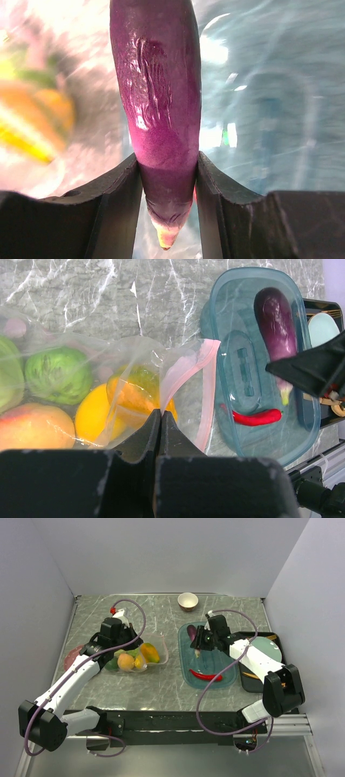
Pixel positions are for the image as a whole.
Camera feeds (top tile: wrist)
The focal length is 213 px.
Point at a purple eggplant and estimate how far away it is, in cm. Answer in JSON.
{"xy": [159, 81], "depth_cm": 9.5}
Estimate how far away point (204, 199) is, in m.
0.087
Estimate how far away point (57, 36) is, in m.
0.330
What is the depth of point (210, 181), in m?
0.088
